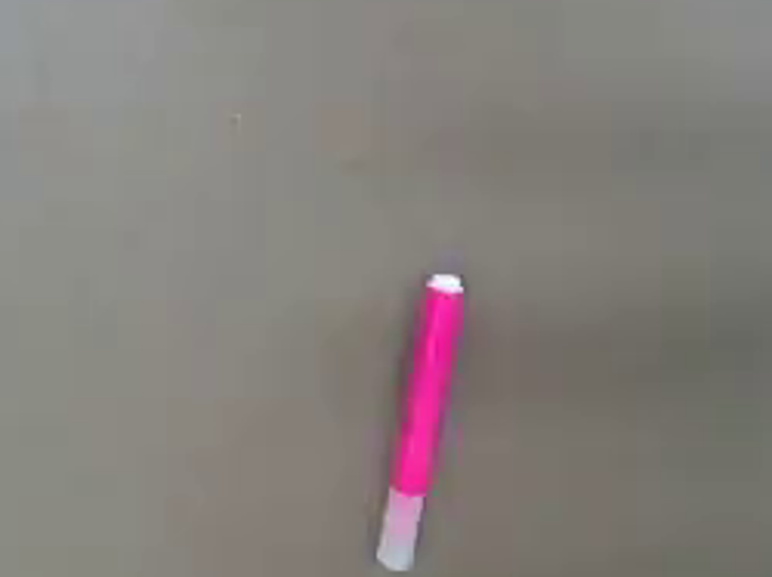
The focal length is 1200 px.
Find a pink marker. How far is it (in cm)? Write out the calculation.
Location: (443, 310)
Edges: (395, 570), (448, 276)
Apparent span = sqrt((448 - 395)^2 + (570 - 276)^2) = 299 px
Actual span ≈ 13.4 cm
Depth = focal length * actual span / apparent span = 1200 * 13.4 / 299 = 53.8 cm
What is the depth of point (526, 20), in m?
0.502
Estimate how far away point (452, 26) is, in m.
0.502
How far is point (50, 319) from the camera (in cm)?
52.0
